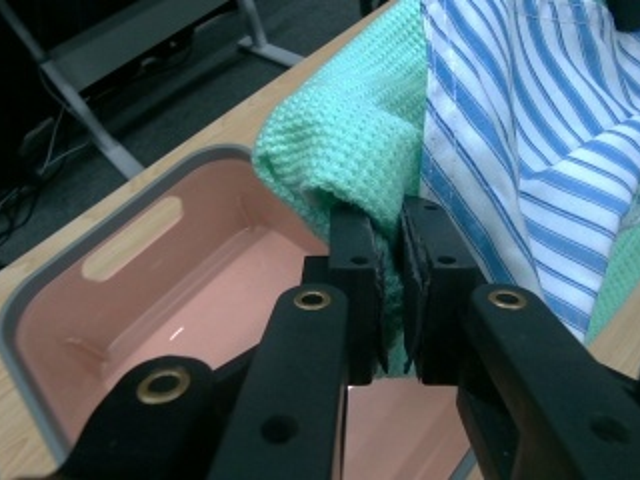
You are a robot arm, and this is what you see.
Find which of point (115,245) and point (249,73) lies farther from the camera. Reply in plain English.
Point (249,73).

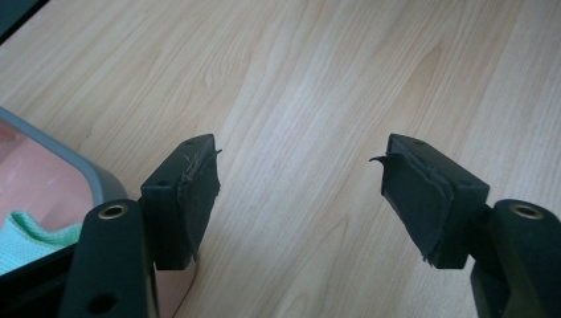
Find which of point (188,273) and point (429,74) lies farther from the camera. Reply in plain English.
Point (429,74).

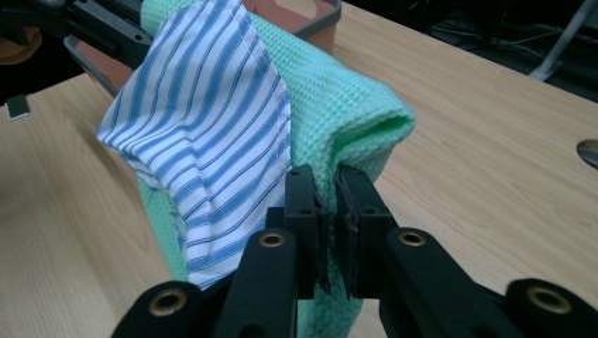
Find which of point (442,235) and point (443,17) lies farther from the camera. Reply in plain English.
Point (443,17).

